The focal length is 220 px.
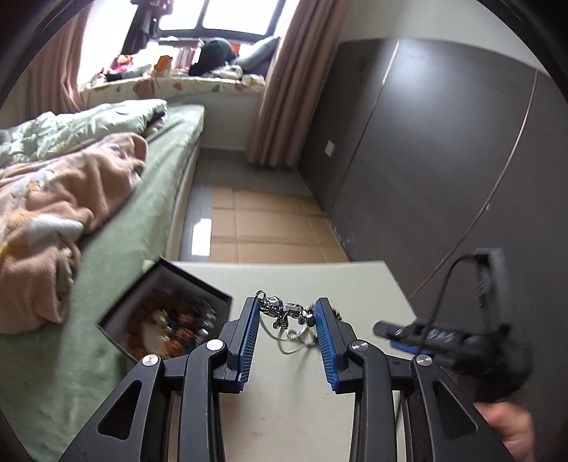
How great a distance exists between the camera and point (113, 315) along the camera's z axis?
161 mm

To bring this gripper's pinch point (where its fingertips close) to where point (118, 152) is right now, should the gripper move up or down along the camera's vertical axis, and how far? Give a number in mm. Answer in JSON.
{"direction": "up", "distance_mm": 262}

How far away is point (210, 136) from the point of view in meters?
1.433

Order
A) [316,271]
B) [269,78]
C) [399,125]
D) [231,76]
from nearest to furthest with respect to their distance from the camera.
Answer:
[316,271]
[399,125]
[269,78]
[231,76]

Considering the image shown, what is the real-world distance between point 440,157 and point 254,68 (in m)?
1.495

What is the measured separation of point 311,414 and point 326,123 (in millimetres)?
1530

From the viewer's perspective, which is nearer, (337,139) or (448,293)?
(448,293)

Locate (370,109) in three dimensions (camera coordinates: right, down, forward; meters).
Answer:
(0.428, -0.688, 0.881)

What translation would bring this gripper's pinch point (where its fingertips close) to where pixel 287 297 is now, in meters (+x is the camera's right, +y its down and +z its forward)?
(0.002, 0.037, 0.174)

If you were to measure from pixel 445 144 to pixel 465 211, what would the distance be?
0.243 metres

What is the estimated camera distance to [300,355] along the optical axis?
24.5cm

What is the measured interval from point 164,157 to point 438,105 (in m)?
0.944

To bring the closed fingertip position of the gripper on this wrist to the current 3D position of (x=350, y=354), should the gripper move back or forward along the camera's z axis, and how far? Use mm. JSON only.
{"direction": "back", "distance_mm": 57}

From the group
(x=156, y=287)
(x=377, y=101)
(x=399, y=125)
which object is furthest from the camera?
(x=377, y=101)

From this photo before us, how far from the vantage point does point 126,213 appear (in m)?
0.331

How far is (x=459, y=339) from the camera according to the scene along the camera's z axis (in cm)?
11.1

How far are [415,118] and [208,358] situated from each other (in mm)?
956

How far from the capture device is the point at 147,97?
104.2 centimetres

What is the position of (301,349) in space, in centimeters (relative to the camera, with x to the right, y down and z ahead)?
(2.0, 12.7, 25.1)

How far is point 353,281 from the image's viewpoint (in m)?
0.360

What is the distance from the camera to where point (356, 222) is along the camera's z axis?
1.039m

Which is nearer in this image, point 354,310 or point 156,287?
point 156,287

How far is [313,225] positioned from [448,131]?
34.13 inches

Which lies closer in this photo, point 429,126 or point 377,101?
point 429,126

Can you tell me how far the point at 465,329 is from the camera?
0.370ft

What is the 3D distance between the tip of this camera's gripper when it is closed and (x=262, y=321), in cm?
15.2

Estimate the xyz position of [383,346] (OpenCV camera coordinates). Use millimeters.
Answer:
(144, 146, 275)
